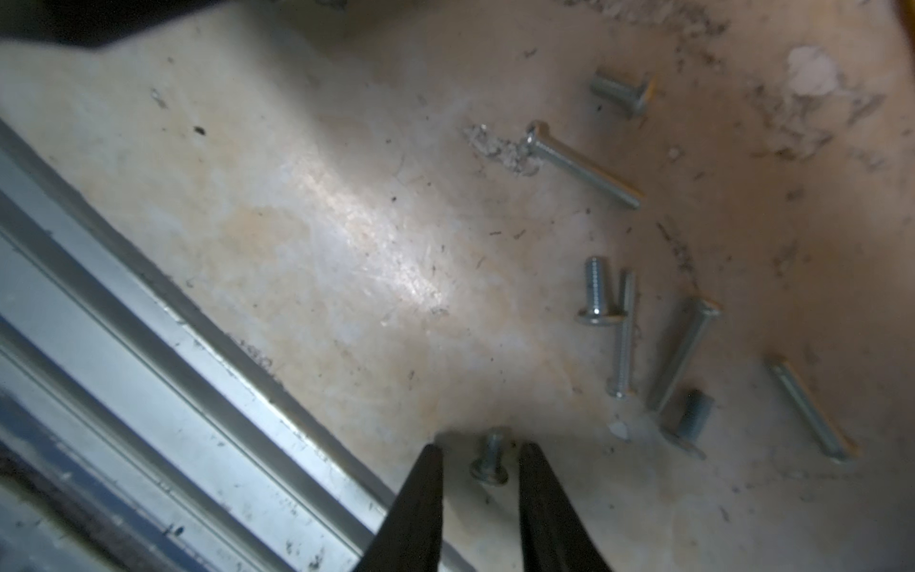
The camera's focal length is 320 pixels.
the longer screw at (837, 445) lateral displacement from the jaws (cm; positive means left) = -11
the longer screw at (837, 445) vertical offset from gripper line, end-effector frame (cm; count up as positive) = 1
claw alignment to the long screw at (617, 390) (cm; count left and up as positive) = [-4, 2]
